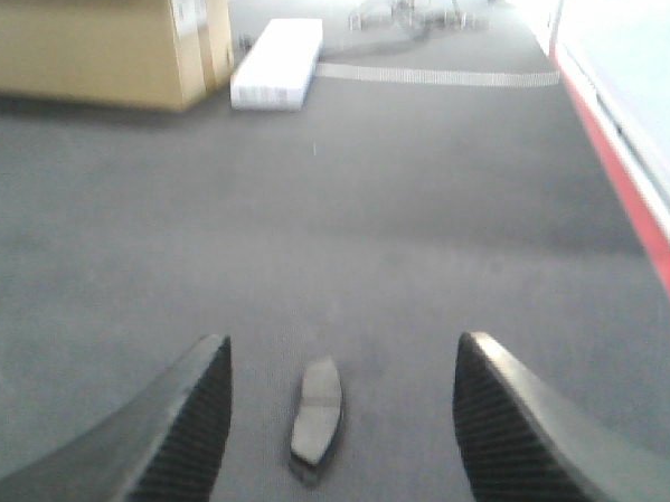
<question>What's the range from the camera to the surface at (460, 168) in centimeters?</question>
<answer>84.5 cm.</answer>
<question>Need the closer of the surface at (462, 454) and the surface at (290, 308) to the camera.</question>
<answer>The surface at (462, 454).</answer>
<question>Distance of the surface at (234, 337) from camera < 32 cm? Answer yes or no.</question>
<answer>No.</answer>
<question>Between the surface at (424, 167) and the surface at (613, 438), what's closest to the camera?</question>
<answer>The surface at (613, 438).</answer>
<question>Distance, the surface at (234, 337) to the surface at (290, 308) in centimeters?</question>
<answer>6.5 cm.</answer>
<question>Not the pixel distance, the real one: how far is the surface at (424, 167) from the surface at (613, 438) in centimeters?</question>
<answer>79.2 cm.</answer>
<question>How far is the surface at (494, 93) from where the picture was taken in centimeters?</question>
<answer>115.8 cm.</answer>
